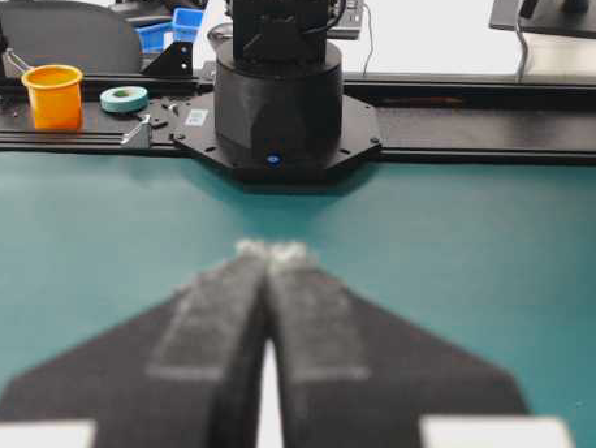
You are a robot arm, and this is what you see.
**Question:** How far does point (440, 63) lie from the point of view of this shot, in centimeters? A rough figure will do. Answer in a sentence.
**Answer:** Its depth is about 105cm.

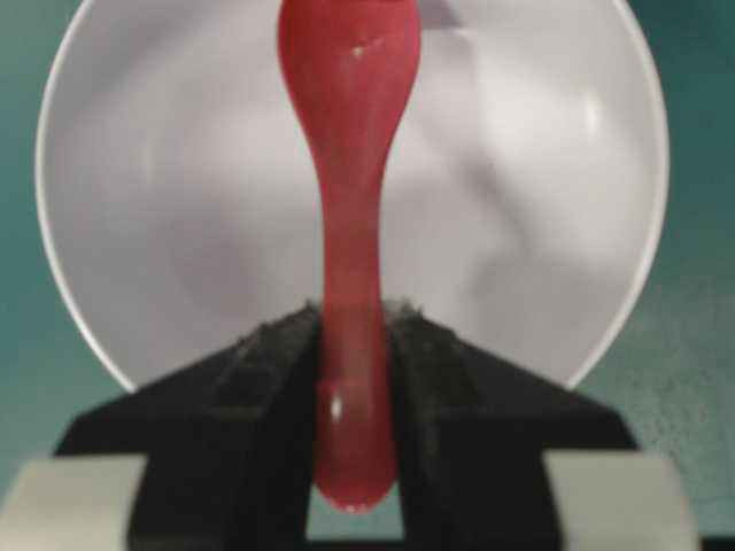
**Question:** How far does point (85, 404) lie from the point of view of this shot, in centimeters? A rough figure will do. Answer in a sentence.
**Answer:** Its depth is about 29cm.

